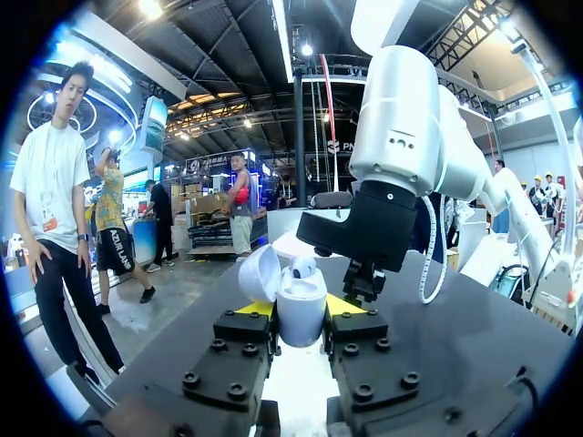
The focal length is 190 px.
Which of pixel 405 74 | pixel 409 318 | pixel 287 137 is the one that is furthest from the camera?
pixel 287 137

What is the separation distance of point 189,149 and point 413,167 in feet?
22.43

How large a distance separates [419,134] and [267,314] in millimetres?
180

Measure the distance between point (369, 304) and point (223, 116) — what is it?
596.5cm

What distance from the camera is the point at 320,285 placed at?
3.65 inches

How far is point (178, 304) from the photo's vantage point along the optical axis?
1419 mm

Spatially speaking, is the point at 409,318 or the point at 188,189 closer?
the point at 409,318

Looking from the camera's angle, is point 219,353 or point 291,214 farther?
point 291,214

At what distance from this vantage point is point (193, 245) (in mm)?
2861

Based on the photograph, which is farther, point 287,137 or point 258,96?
point 287,137

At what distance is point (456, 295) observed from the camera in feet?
0.92

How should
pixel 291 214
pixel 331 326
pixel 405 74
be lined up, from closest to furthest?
pixel 331 326, pixel 405 74, pixel 291 214

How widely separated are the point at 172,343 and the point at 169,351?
0.069ft

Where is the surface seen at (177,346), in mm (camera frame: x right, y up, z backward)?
(-179, -181, -193)

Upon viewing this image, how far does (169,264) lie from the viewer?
2567mm

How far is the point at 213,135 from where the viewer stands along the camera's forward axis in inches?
214.17

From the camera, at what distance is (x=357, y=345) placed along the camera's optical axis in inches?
2.47

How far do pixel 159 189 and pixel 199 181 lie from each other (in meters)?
3.41

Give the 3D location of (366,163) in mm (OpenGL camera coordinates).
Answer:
(60, 54, -160)

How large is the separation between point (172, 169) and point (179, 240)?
139.99 inches

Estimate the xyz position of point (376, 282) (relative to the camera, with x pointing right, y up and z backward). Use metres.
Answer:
(0.069, -0.054, -0.158)

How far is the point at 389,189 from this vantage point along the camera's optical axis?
15.9 centimetres

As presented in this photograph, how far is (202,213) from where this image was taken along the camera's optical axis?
289.9 centimetres
